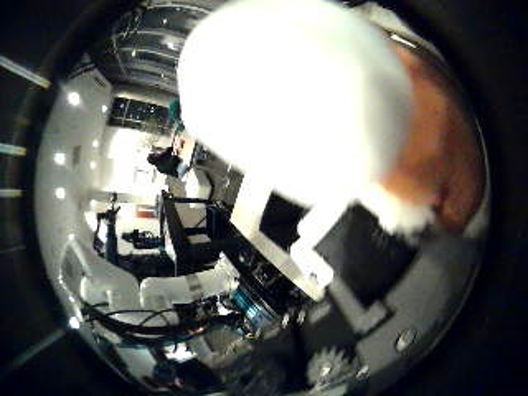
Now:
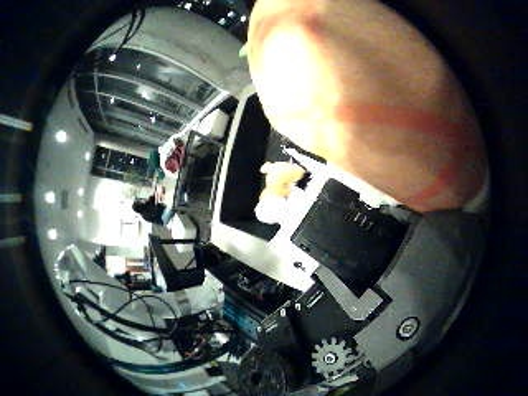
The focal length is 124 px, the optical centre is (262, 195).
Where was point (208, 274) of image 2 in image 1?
[224, 258]
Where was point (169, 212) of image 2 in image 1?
[185, 165]
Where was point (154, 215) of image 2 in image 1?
[169, 168]
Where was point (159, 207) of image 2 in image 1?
[175, 159]
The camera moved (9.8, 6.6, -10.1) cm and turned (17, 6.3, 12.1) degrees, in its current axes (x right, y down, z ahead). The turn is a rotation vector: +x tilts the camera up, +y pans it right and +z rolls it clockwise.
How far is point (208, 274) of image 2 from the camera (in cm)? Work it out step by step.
Match in image 1: (224, 258)
Lens distortion: too large to triangulate
Depth ≈ 44.0 cm
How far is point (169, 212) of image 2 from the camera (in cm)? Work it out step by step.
Match in image 1: (185, 165)
Lens distortion: too large to triangulate
Depth ≈ 218.1 cm
